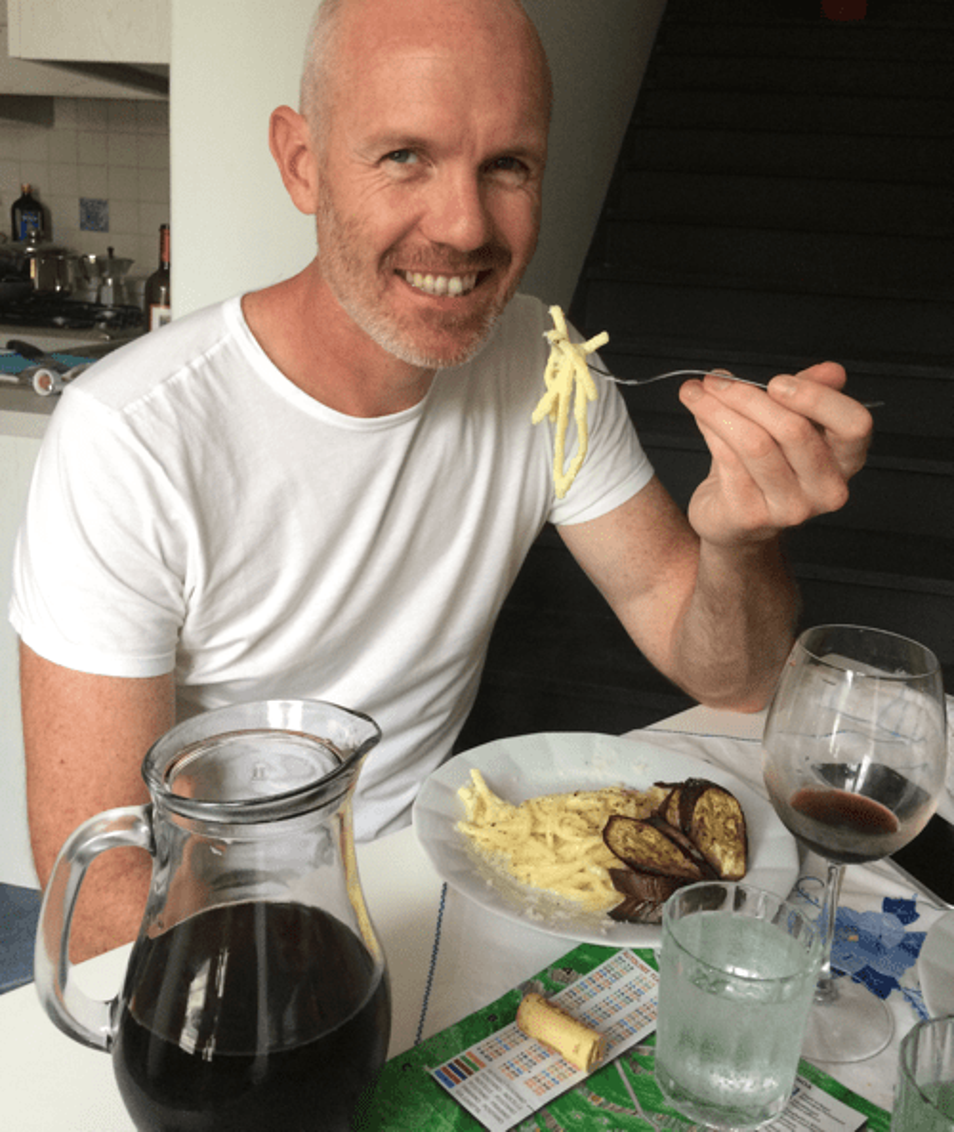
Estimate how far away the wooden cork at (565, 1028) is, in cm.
67.9
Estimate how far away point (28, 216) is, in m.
4.38
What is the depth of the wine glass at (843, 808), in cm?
74.1
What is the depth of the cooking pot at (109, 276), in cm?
430.1
